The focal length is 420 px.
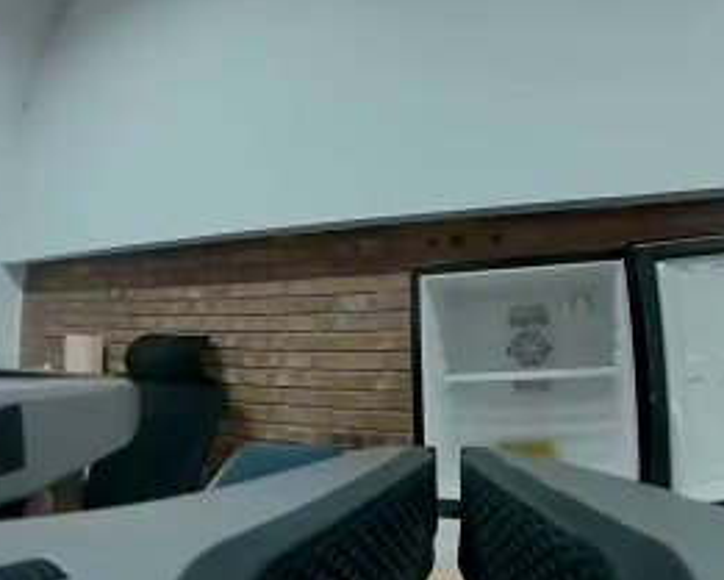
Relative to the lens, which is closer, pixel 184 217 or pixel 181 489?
pixel 181 489

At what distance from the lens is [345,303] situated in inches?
54.05

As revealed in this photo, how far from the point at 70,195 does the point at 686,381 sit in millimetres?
2452

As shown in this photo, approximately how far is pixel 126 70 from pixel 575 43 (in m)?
2.035

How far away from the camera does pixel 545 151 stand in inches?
40.67

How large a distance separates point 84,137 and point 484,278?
84.01 inches

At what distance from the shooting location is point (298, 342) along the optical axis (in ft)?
4.696

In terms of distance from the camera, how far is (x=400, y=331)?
4.218ft

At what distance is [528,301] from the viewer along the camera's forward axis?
0.920 m

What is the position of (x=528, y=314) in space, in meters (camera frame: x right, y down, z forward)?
(0.381, 0.063, 0.918)

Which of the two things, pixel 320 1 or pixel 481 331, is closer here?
pixel 481 331

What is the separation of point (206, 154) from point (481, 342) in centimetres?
121.6

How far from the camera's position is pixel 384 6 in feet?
4.219

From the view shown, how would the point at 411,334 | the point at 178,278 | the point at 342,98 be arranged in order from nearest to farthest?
the point at 411,334 → the point at 342,98 → the point at 178,278

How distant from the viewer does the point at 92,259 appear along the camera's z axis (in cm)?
197.7

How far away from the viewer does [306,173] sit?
1.334 metres

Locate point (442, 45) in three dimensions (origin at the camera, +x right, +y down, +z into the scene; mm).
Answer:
(234, -776, 1183)

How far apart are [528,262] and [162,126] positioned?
1618 millimetres

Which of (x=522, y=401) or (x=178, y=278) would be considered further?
(x=178, y=278)

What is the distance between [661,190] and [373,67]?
971 mm

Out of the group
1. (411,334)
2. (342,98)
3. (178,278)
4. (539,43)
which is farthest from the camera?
(178,278)

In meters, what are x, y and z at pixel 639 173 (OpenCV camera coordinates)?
(0.726, -0.304, 0.924)

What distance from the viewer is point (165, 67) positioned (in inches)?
67.77
